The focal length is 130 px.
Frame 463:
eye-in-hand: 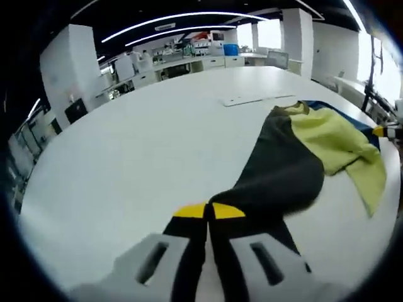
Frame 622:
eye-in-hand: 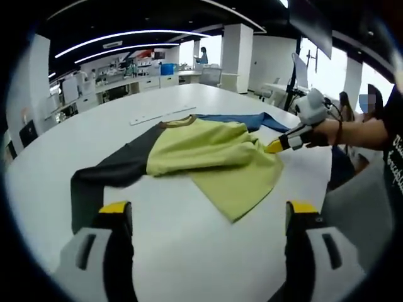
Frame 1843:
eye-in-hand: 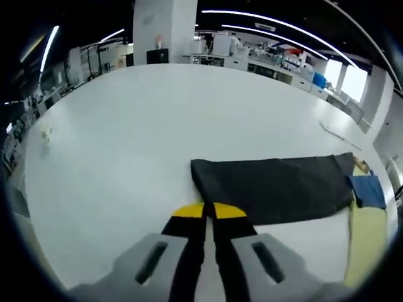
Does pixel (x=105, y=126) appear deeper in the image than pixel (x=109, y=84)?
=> No
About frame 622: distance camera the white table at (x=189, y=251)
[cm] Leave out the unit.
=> 13.8
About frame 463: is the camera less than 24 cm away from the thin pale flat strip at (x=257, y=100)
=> No
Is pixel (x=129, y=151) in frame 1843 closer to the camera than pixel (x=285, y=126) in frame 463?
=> Yes
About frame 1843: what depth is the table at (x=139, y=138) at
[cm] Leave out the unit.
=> 21.8
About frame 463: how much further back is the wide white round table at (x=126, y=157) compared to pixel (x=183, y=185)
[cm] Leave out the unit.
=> 6.4
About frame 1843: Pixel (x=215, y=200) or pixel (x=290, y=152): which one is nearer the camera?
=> pixel (x=215, y=200)
